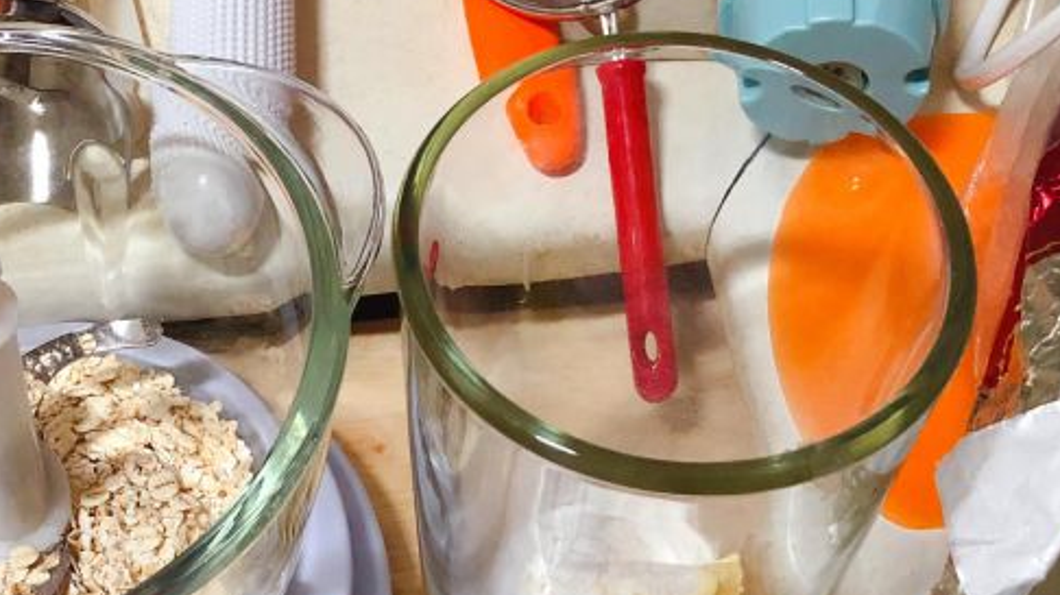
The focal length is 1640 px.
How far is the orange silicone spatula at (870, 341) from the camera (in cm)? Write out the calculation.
Edges: (930, 112), (906, 528)
True span ≈ 12.4 cm
Span in pixels = √((930 − 906)² + (528 − 112)²) = 417 px
Depth = focal length × true span ÷ span in pixels = 1640 × 12.4 ÷ 417 = 48.8 cm
